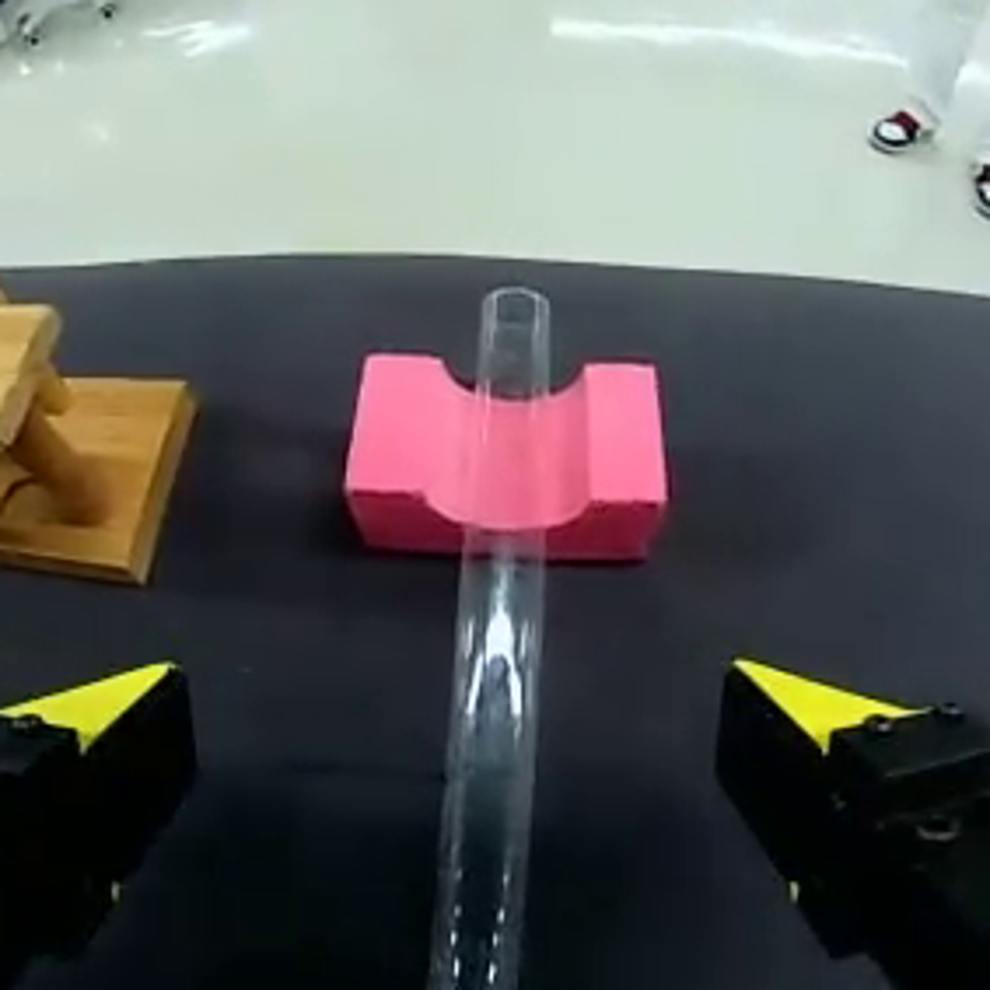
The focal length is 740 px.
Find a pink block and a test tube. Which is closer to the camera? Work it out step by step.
Pink block: at (596, 491), depth ≈ 17.5 cm
Test tube: at (501, 442), depth ≈ 19.9 cm
Compare the depths: 17.5 < 19.9
Answer: pink block
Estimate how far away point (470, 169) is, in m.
1.617
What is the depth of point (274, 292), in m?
0.269
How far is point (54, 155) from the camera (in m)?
1.756
